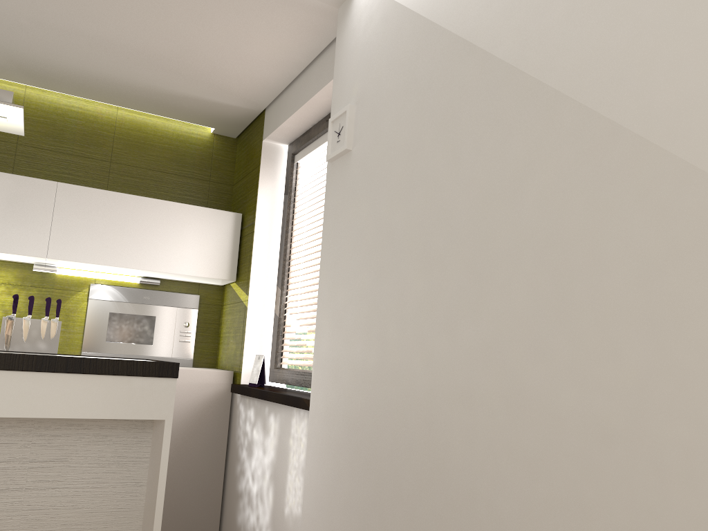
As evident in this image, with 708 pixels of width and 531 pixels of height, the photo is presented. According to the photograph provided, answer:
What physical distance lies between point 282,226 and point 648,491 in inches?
113

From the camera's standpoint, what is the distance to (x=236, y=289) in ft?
12.5

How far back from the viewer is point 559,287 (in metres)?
1.31

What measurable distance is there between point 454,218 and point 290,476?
1.59 m

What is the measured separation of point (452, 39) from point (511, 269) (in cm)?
77

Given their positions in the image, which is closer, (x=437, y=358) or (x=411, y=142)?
(x=437, y=358)

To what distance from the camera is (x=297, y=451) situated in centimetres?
268

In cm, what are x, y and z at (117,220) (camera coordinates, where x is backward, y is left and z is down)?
(-352, 135, -26)

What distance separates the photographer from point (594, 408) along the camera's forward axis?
46.8 inches

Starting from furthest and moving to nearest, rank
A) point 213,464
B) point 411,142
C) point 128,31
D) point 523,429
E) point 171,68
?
point 213,464 > point 171,68 > point 128,31 > point 411,142 > point 523,429

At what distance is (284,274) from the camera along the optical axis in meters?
3.59

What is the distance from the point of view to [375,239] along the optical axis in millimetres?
2067

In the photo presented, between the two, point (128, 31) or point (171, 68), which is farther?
point (171, 68)

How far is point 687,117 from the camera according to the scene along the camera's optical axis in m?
1.09

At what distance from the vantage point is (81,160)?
3.78m

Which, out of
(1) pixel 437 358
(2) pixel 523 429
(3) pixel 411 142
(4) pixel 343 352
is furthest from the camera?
(4) pixel 343 352

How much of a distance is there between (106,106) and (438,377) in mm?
3150

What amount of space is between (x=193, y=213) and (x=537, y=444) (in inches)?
113

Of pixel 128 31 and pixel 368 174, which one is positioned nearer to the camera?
pixel 368 174

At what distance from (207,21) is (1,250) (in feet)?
5.38

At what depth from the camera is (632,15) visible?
123cm

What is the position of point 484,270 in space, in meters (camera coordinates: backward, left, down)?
(-1.54, -0.33, 0.01)

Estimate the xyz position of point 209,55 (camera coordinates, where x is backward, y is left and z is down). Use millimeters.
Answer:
(-3113, 735, -1065)
